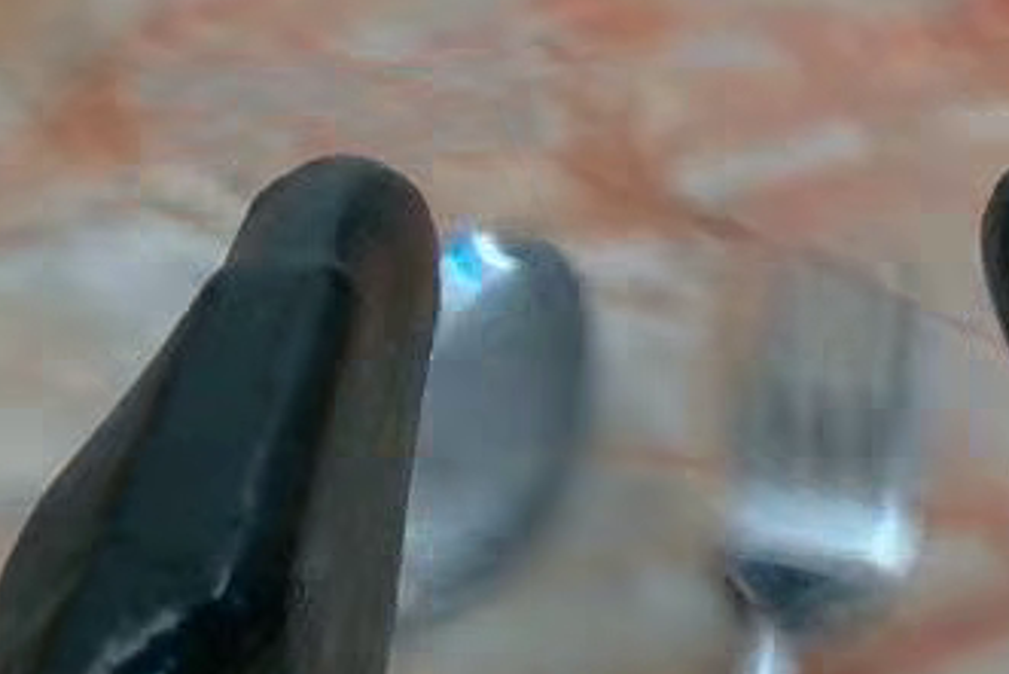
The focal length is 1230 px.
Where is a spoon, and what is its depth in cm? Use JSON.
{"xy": [486, 413], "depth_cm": 17.7}
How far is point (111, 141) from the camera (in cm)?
28.2
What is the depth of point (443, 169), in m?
0.248
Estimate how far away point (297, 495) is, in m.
0.060
